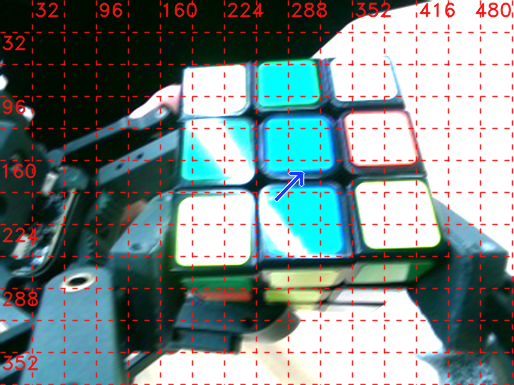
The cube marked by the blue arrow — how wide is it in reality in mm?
16 millimetres
